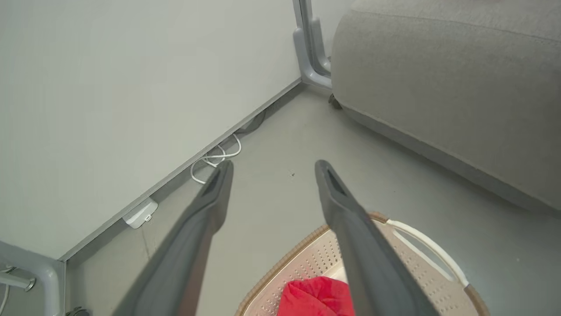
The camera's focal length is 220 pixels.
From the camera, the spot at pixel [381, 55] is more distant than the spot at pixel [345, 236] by 33.0 cm.
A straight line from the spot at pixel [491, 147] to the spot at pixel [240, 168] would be 58.1 cm long.
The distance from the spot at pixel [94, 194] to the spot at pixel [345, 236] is 67.3 cm.
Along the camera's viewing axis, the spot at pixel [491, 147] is 32.4 cm out.
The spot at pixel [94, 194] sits 52.4 cm from the camera.
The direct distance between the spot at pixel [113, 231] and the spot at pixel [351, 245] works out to 82.3 cm.
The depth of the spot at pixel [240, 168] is 67.7 cm.
